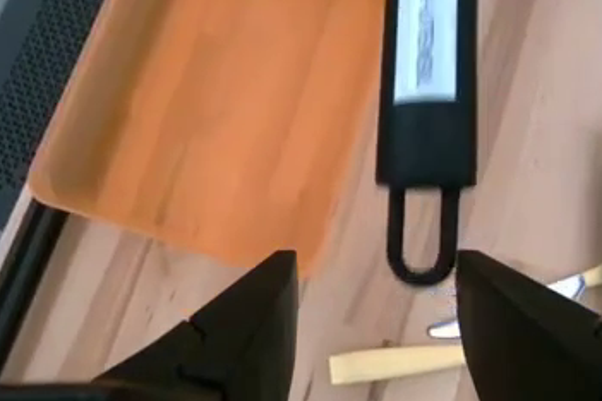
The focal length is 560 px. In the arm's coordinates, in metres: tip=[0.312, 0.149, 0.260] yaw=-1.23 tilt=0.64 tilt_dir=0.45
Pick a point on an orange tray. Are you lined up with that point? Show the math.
Orange tray: at (189, 95)
Going straight down, the gripper lands at: (379, 326)
Error right in the picture ≈ -0.138 m
Error up in the picture ≈ 0.168 m
Picture right, in the arm's axes = (cos(yaw), sin(yaw)) = (cos(-1.23), sin(-1.23)) = (0.334, -0.942)
Picture up, in the arm's axes = (-sin(yaw), cos(yaw)) = (0.942, 0.334)
Move = error right × picture right + error up × picture up = -0.138 × (0.334, -0.942) + 0.168 × (0.942, 0.334) = (0.112, 0.186) m
New position = tip + move = (0.312, 0.149) + (0.112, 0.186) = (0.424, 0.335) m
Length of the move = √(0.112² + 0.186²) = 0.217 m
Lined up (within 0.02 m)? 0.217 ≥ 0.02, so no
